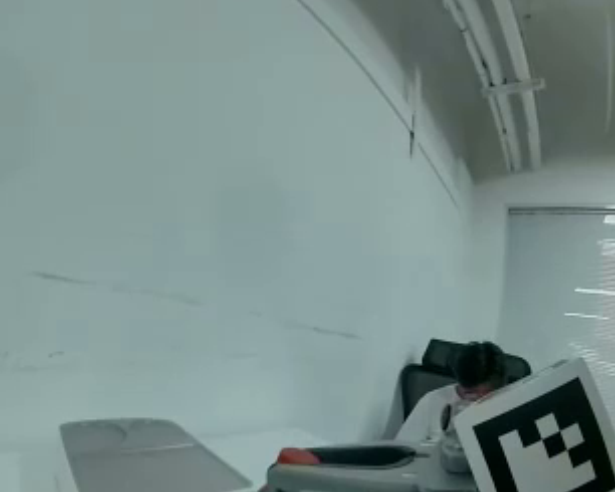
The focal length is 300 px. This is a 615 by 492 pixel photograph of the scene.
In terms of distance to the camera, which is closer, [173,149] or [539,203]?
[173,149]

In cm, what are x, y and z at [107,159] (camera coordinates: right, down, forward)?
(-36.2, -18.2, 51.9)

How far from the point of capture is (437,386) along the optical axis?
4.185ft

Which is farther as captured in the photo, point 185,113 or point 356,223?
point 356,223

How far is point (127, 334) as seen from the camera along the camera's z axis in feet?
1.644

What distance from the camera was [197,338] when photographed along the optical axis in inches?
24.11

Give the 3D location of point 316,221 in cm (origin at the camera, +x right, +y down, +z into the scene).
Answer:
(2.8, -7.4, 95.6)

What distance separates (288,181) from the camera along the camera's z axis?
0.879 meters

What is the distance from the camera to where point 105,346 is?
1.527 ft

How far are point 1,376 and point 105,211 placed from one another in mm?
341

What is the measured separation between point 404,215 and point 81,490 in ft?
4.886

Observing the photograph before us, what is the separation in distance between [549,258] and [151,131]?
2.680 m

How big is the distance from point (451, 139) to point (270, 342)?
83.98 inches

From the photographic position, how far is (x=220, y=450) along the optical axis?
1.721 ft

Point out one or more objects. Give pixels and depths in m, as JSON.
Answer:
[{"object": "box lid", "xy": [151, 464], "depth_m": 0.274}]

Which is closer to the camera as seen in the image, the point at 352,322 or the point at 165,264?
the point at 165,264

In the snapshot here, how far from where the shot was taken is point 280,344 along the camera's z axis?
2.614 ft

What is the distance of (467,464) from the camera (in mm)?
111
